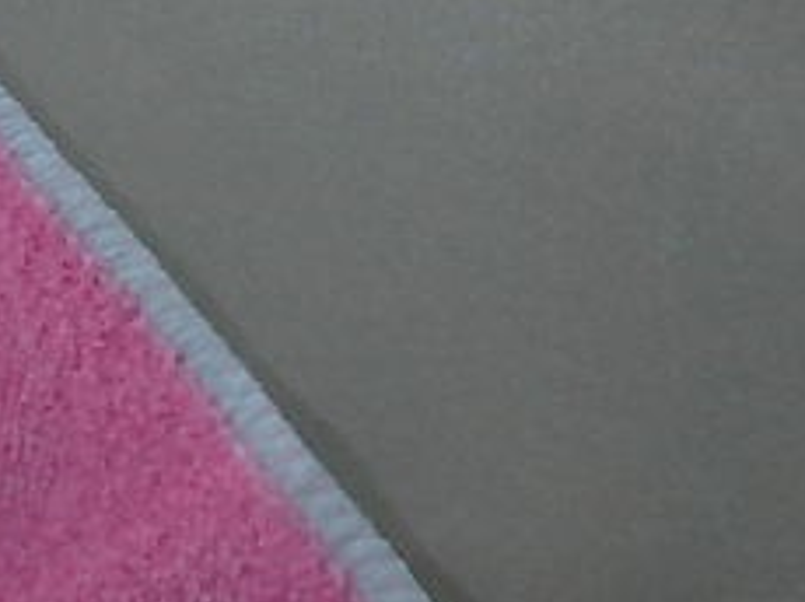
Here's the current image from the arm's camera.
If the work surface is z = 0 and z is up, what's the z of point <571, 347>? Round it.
0.00 m.
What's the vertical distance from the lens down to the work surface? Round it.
0.19 m.
